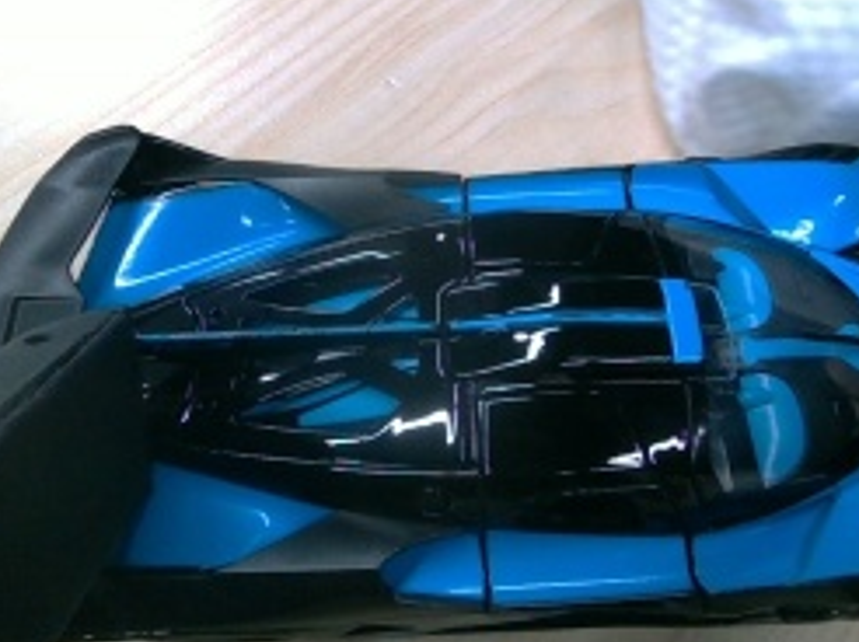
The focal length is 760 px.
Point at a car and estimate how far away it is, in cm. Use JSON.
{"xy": [515, 382], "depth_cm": 8.7}
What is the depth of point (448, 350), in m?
0.088
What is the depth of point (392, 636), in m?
0.109
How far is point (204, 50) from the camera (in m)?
0.165
